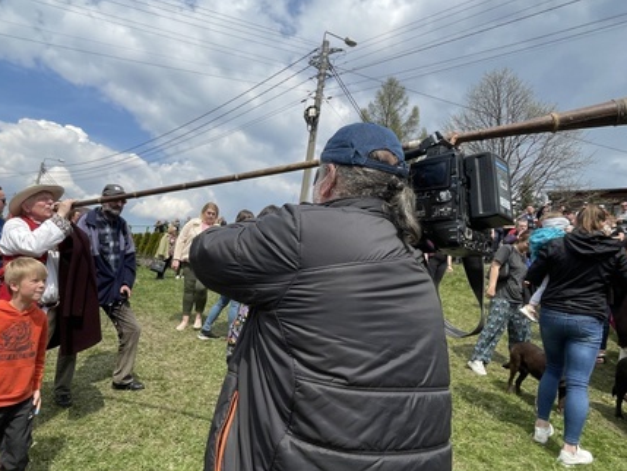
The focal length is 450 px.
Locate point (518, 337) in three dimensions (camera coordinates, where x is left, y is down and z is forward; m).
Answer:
(-2.99, 1.51, 6.96)

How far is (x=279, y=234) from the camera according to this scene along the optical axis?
135 cm

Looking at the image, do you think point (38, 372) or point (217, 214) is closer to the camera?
point (38, 372)

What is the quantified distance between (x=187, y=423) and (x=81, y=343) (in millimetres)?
1273

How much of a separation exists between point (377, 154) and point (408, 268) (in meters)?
0.41

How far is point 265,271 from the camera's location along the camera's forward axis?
1.34 m

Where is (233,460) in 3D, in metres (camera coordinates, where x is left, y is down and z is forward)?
(0.25, 0.68, 1.35)

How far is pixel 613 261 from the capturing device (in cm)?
406

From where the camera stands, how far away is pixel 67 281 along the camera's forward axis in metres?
4.11

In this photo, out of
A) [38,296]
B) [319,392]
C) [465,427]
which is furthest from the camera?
[465,427]

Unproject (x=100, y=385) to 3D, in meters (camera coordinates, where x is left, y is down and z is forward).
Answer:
(2.47, 1.73, 5.04)

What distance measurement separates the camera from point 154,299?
1064cm

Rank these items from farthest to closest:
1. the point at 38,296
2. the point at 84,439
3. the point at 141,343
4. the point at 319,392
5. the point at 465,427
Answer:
the point at 141,343
the point at 465,427
the point at 84,439
the point at 38,296
the point at 319,392

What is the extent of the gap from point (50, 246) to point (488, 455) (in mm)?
4086

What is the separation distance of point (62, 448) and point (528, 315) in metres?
5.02

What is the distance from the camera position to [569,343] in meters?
4.07

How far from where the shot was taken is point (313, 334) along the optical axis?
1.30m

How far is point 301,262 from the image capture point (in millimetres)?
1331

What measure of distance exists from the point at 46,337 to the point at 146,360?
3.18m

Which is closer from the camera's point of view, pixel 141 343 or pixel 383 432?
pixel 383 432

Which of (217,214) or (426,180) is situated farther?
(217,214)

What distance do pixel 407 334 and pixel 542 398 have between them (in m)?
3.84

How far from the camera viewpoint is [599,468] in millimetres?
4103
